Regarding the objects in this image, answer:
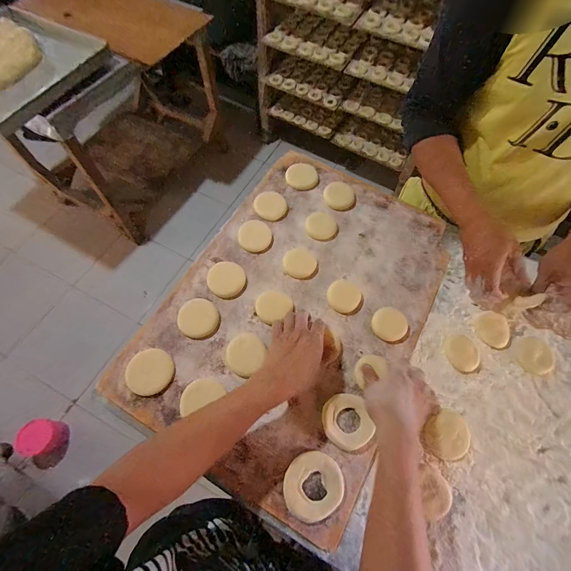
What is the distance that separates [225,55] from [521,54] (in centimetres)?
161.3

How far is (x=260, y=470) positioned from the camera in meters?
0.463

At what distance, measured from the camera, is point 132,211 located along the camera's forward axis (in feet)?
5.443

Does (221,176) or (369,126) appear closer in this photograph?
(369,126)

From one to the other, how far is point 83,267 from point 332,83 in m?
1.591

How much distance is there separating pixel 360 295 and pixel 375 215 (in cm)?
19.5

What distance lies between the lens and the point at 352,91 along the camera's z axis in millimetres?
1601

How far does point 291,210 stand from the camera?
2.146 feet

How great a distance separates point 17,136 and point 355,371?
5.776 ft

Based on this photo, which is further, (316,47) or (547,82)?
(316,47)

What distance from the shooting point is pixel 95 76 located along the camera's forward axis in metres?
1.094

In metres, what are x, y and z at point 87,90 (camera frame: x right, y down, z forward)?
(-0.704, -0.695, 1.111)

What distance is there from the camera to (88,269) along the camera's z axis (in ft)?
5.153

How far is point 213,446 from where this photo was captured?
396mm

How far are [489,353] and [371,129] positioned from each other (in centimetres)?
149.4

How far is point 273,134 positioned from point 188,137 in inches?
19.69

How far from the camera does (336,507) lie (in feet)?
1.450

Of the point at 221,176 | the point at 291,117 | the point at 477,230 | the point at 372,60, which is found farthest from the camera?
the point at 221,176

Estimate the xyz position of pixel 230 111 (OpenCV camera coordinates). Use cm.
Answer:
(-31.9, -101.7, 179.6)

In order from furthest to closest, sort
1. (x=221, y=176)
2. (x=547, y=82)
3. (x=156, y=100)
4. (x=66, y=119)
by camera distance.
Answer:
1. (x=221, y=176)
2. (x=156, y=100)
3. (x=66, y=119)
4. (x=547, y=82)

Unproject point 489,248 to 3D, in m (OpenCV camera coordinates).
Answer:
(0.354, -0.065, 0.524)

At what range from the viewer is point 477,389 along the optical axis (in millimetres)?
512

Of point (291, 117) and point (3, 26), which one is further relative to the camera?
point (291, 117)
